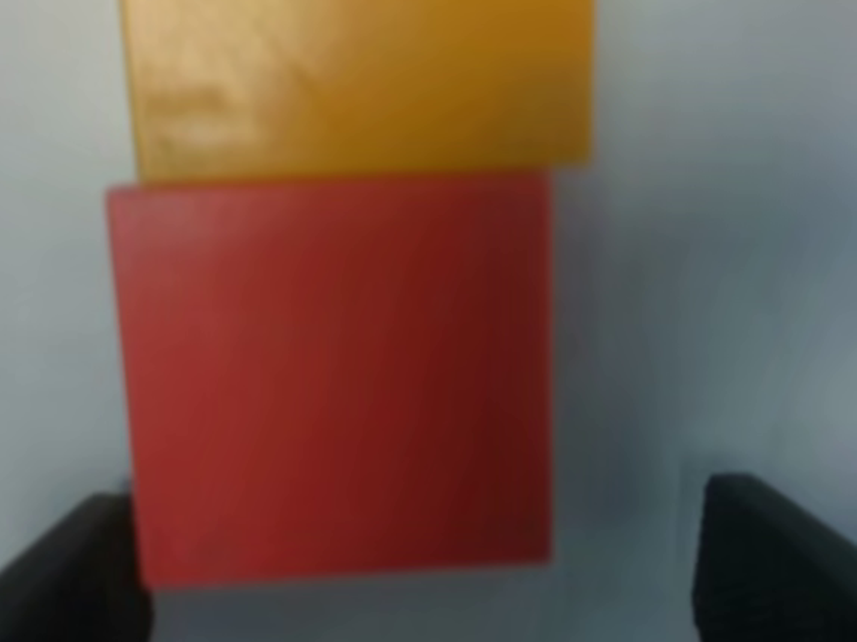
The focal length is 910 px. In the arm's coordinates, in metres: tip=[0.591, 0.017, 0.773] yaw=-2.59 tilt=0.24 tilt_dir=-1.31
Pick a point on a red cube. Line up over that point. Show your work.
Red cube: at (336, 382)
Where the gripper would land: (394, 506)
Gap right in the picture: about -0.010 m
Gap up in the picture: about 0.026 m
Picture right, in the arm's axes = (cos(yaw), sin(yaw)) = (cos(-2.59), sin(-2.59)) = (-0.852, -0.524)
Picture up, in the arm's axes = (-sin(yaw), cos(yaw)) = (0.524, -0.852)
Move = gap right * picture right + gap up * picture up = -0.010 * (-0.852, -0.524) + 0.026 * (0.524, -0.852) = (0.022, -0.017) m
Target = tip + move = (0.591, 0.017) + (0.022, -0.017) = (0.613, 0.000) m
Distance to move = sqrt(0.022^2 + (-0.017)^2) = 0.028 m
Lined up before moving (within 0.02 m)? 0.028 >= 0.02, so no
